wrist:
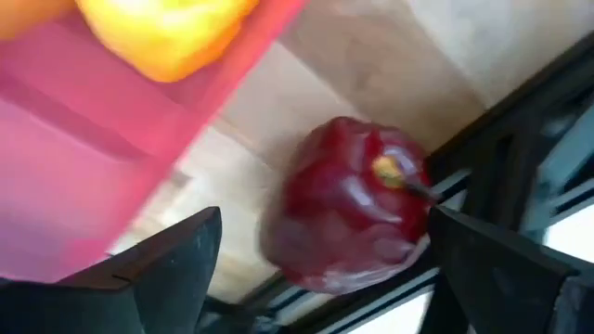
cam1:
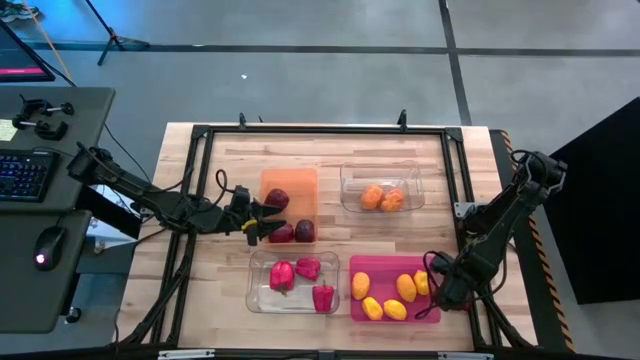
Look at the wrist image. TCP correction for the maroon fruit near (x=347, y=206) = 0.006 m to the right; 0.004 m up.
